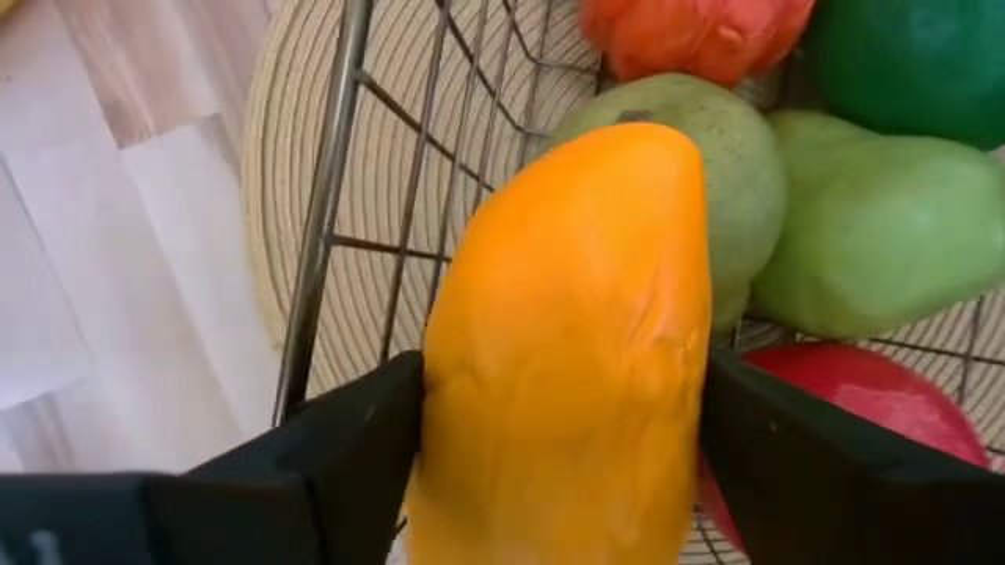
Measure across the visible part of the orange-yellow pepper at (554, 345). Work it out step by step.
Real size ≈ 5.1 cm
Endpoints: (426, 333), (705, 360)
Size in pixels = √((705 − 426)² + (360 − 333)²) = 280 px
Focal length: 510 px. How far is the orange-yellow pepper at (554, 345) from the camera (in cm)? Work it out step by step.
Depth = focal length × real size ÷ size in pixels = 510 × 5.1 ÷ 280 = 9.3 cm
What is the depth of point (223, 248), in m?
0.21
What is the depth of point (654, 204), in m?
0.09
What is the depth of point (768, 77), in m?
0.21
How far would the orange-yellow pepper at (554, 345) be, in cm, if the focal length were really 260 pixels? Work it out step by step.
Depth = focal length × real size ÷ size in pixels = 260 × 5.1 ÷ 280 = 4.7 cm
